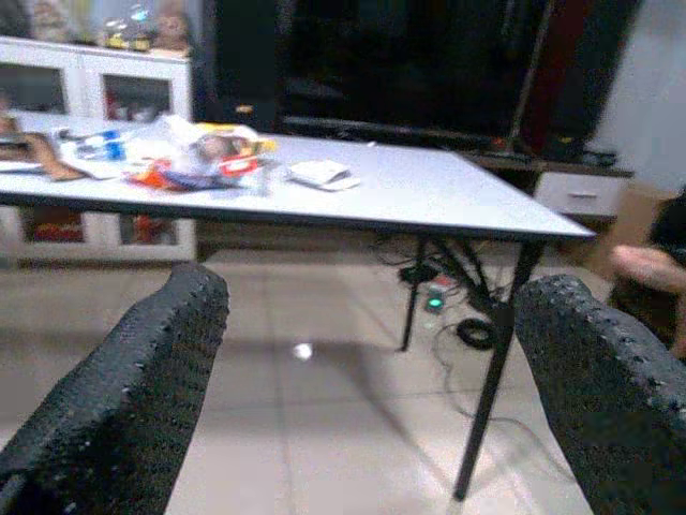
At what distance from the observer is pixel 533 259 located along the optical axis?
0.76 meters

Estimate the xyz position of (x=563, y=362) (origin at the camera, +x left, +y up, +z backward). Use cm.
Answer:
(-4.3, -2.1, -8.3)

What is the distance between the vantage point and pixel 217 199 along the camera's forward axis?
0.66 meters

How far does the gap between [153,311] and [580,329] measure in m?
0.08

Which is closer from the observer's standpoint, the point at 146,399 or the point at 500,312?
the point at 146,399

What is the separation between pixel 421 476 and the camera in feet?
3.44

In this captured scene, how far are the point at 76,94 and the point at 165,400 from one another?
1805 mm

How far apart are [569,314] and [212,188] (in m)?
0.68

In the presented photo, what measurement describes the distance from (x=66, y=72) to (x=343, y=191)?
1.29 meters

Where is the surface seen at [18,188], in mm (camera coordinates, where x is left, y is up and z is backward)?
(465, 90, -621)

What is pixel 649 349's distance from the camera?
0.07m

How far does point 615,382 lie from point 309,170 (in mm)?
756

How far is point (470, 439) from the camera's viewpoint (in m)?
0.94

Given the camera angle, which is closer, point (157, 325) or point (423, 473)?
point (157, 325)

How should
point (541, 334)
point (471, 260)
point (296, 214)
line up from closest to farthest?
point (541, 334)
point (296, 214)
point (471, 260)

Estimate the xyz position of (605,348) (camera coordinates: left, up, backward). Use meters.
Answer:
(-0.044, -0.016, -0.071)

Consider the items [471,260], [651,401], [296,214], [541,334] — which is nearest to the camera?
[651,401]

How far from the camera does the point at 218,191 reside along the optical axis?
695 mm

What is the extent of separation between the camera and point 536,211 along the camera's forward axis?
807 millimetres

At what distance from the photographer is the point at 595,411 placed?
0.07m

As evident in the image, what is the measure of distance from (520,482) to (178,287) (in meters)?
1.23

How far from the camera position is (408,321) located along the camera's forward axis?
1.44 meters

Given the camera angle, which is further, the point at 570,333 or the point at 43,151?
the point at 43,151
